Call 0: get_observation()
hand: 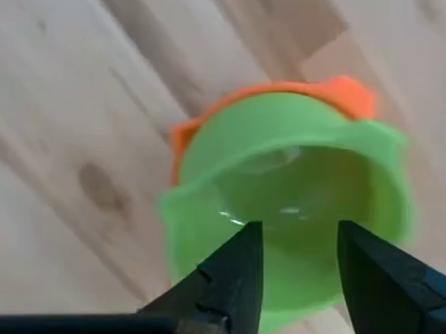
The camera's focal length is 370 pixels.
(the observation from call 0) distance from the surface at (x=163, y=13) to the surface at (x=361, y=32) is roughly 9.4cm
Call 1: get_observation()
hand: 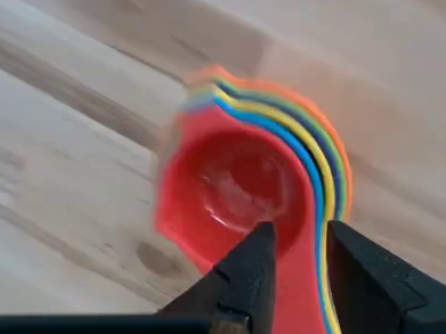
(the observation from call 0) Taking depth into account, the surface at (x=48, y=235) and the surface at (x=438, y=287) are 21.5cm apart.
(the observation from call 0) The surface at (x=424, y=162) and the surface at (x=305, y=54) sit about 8.1cm from each other.
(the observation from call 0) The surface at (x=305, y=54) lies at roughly 17.5cm from the camera.
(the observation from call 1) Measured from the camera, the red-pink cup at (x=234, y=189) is 15.9cm away.
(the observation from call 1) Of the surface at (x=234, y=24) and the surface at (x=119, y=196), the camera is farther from the surface at (x=119, y=196).
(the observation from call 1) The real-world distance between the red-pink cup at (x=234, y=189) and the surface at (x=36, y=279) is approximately 19.5cm.
